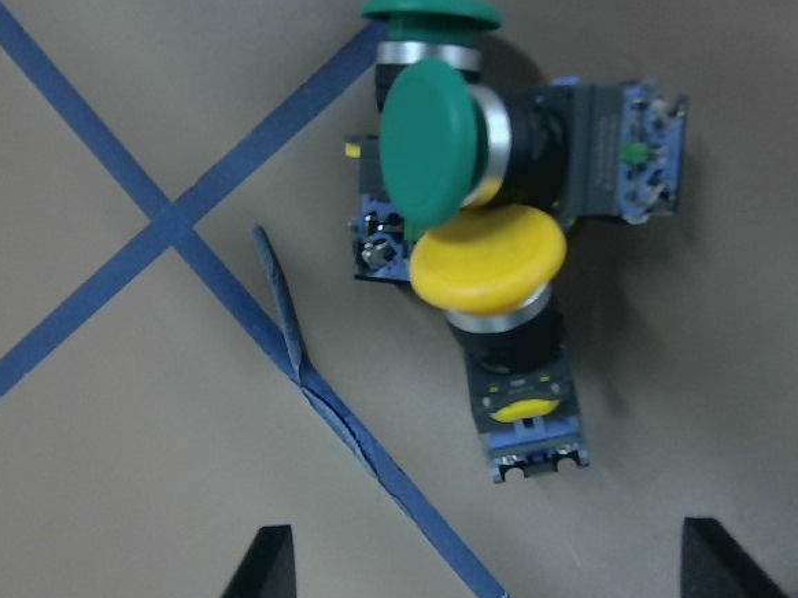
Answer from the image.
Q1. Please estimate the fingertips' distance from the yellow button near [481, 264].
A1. 69 mm

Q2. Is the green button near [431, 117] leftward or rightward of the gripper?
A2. Left

